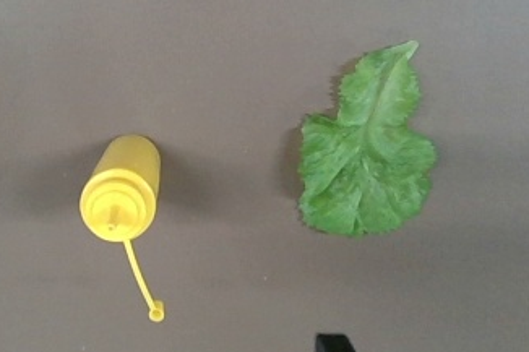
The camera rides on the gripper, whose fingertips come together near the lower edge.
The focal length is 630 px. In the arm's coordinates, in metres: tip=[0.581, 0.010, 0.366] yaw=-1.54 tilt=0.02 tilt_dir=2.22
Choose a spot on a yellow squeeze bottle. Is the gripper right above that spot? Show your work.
Yellow squeeze bottle: at (117, 198)
Spot straight below the gripper: (168, 134)
Error right in the image ≈ -0.028 m
Error up in the image ≈ -0.016 m
Image right, in the arm's axes = (cos(yaw), sin(yaw)) = (cos(-1.54), sin(-1.54)) = (0.031, -1.000)
Image up, in the arm's axes = (-sin(yaw), cos(yaw)) = (1.000, 0.031)
Move = error right × image right + error up × image up = -0.028 × (0.031, -1.000) + (-0.016) × (1.000, 0.031) = (-0.017, 0.028) m
Target = tip + move = (0.581, 0.010) + (-0.017, 0.028) = (0.564, 0.038) m
Length of the move = √((-0.017)² + 0.028²) = 0.033 m
Lined up (within 0.02 m)? 0.033 ≥ 0.02, so no
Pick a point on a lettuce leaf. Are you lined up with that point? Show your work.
Lettuce leaf: at (365, 166)
Spot straight below the gripper: (168, 134)
Error right in the image ≈ 0.163 m
Error up in the image ≈ -0.028 m
Image right, in the arm's axes = (cos(yaw), sin(yaw)) = (cos(-1.54), sin(-1.54)) = (0.031, -1.000)
Image up, in the arm's axes = (-sin(yaw), cos(yaw)) = (1.000, 0.031)
Move = error right × image right + error up × image up = 0.163 × (0.031, -1.000) + (-0.028) × (1.000, 0.031) = (-0.023, -0.164) m
Target = tip + move = (0.581, 0.010) + (-0.023, -0.164) = (0.558, -0.154) m
Length of the move = √((-0.023)² + (-0.164)²) = 0.166 m
Lined up (within 0.02 m)? 0.166 ≥ 0.02, so no
